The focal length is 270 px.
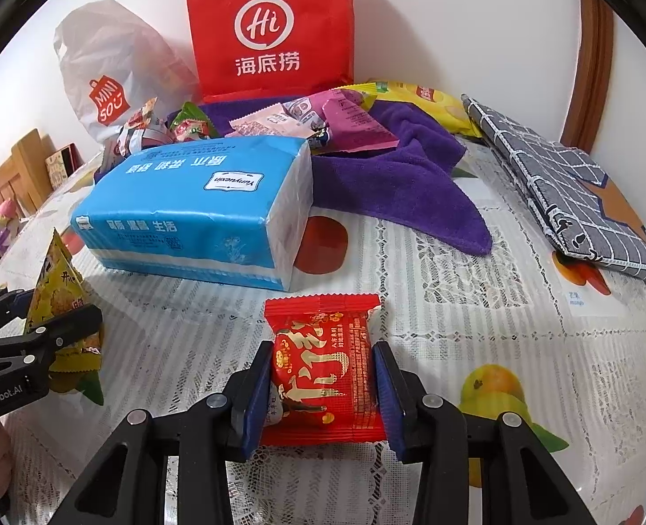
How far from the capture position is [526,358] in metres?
0.113

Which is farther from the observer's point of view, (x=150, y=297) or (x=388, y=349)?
(x=150, y=297)

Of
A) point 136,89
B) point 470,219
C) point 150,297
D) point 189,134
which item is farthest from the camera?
point 136,89

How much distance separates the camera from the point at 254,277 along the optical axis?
14.0 cm

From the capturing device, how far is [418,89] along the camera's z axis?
34.1cm

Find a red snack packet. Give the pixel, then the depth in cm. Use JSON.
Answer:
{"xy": [326, 373], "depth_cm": 9.7}

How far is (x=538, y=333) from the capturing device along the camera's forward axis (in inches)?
4.81

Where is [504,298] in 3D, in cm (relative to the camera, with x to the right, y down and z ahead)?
(11.2, 2.0, 14.1)

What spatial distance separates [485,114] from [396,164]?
21.9 centimetres

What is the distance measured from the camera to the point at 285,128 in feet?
0.695

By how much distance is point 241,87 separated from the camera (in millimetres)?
328

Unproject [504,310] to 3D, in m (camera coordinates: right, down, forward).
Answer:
(0.109, 0.027, 0.135)

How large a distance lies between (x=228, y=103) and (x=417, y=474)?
1.463 feet

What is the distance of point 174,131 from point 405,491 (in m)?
0.344

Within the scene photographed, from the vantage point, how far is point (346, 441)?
0.285ft

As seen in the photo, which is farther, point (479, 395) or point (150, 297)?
point (150, 297)

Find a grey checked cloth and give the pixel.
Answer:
(572, 186)

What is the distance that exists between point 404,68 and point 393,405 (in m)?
0.495

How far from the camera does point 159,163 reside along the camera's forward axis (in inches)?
5.58
